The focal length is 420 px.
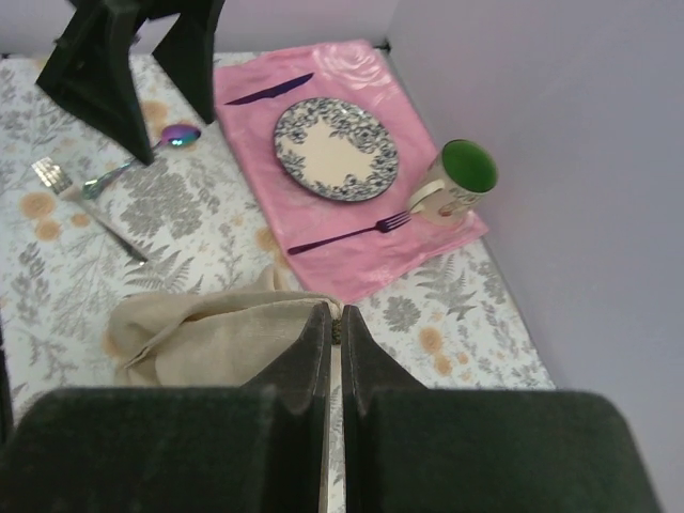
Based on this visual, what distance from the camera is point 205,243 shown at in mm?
592

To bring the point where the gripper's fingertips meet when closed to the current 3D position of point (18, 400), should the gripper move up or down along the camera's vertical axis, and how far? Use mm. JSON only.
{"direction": "down", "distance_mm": 133}

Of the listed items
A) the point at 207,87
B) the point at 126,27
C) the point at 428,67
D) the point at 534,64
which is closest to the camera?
the point at 126,27

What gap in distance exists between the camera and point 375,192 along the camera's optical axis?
0.69 meters

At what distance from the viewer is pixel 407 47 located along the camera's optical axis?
85.2cm

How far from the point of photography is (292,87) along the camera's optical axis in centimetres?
75.4

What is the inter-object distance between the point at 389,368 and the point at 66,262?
56.7 centimetres

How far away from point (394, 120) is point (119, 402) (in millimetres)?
803

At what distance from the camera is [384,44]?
91.9 centimetres

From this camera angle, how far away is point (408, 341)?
625mm

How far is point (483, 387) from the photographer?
24.85 inches

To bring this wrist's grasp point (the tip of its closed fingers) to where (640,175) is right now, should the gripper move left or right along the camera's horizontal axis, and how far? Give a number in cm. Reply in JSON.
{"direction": "right", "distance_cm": 37.5}

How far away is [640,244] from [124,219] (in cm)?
68.4

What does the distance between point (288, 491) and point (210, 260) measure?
0.56 meters

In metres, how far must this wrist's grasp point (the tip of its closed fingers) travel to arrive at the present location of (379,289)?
0.50

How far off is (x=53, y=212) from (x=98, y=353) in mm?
202

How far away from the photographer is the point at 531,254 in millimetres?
685

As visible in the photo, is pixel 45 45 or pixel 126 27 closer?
pixel 126 27

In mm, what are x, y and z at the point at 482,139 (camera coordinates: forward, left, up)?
(729, -244, 212)

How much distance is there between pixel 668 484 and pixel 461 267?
0.41m

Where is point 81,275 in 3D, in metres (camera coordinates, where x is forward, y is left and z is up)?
(0.526, 0.329, -0.018)

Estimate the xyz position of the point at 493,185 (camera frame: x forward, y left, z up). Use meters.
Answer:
(0.651, -0.234, 0.118)

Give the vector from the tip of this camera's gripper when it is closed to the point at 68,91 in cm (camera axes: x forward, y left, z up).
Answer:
(14.1, 19.0, 13.8)

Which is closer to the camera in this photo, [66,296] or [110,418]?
[110,418]

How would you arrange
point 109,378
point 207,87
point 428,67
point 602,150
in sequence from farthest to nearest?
point 428,67, point 602,150, point 109,378, point 207,87

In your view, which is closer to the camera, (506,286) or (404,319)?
(404,319)

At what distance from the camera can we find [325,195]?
663mm
